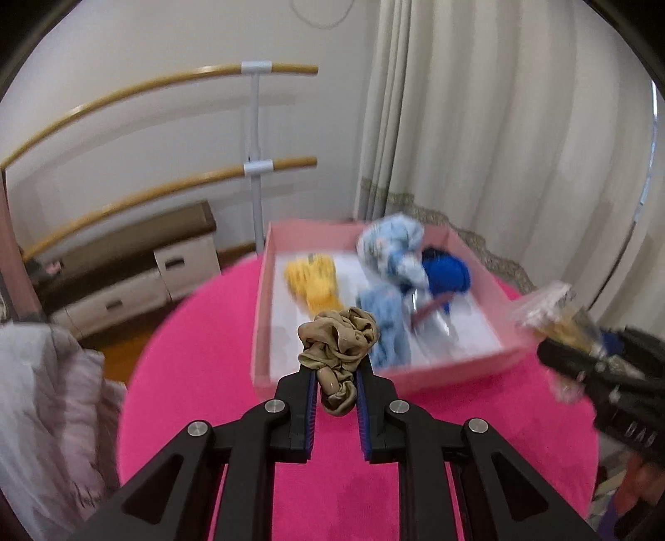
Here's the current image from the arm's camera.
Question: Is the camera more than 40cm away from the point at <355, 457>?
[A] No [B] Yes
Answer: A

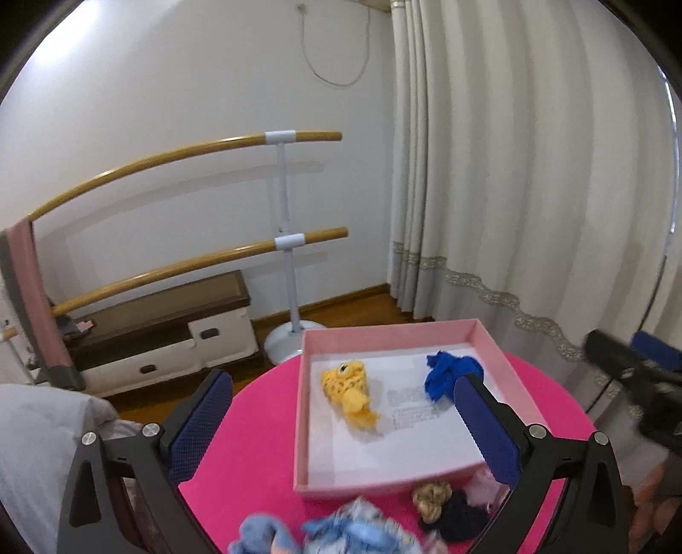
Question: Is the camera more than 200cm away from the point at <161, 232>?
[A] No [B] Yes
Answer: A

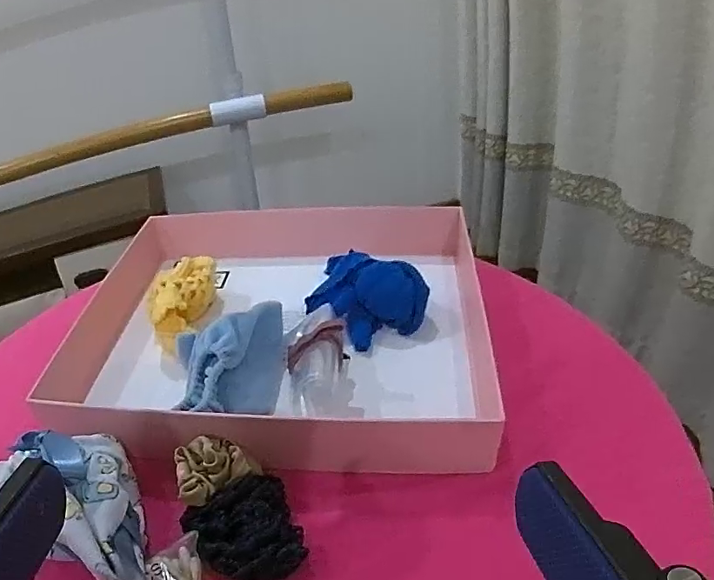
Question: Is the camera more than 48cm away from the pink box near <257, 443>?
[A] No [B] Yes
Answer: A

